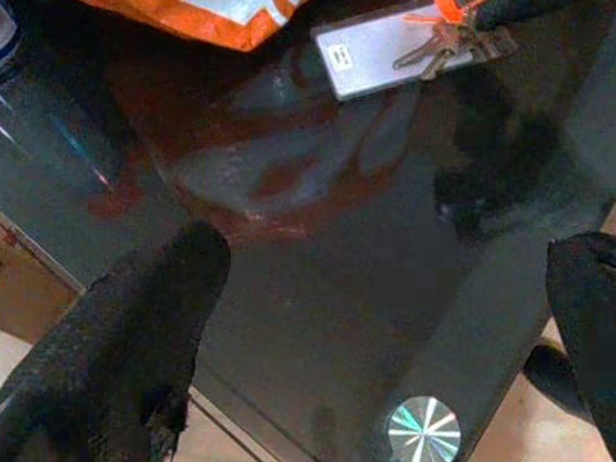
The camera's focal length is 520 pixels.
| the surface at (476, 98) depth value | 0.267 metres |
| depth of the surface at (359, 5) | 0.316 metres |
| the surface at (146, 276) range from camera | 0.076 metres |
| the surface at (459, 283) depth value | 0.229 metres |
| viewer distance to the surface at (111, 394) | 0.064 metres |
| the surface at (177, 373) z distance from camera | 0.080 metres |
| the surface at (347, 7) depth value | 0.316 metres |
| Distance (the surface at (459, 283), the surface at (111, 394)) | 0.189 metres |
